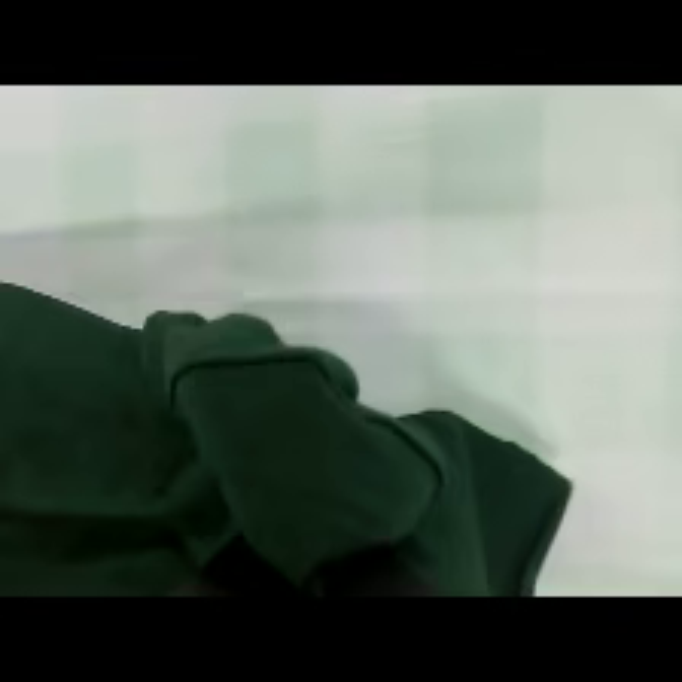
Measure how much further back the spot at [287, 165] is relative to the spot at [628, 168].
3.7 centimetres.
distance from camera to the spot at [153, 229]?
27.4 centimetres.
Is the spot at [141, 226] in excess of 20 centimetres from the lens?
Yes.
